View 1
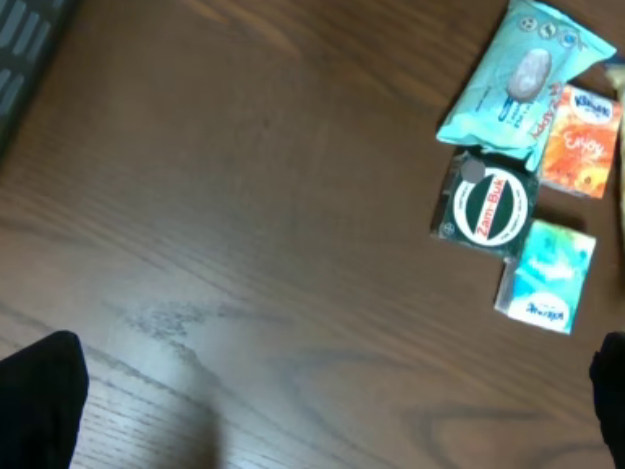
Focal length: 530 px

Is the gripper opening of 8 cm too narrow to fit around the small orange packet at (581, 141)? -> no
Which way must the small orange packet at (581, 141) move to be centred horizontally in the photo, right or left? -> left
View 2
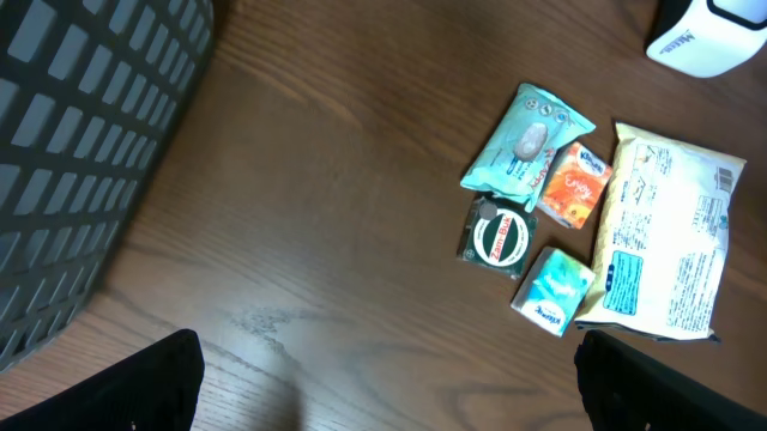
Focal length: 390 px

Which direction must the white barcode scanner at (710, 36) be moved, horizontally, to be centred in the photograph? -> left
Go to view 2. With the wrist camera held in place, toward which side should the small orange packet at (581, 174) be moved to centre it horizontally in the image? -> left
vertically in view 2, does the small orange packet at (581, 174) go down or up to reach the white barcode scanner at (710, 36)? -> up
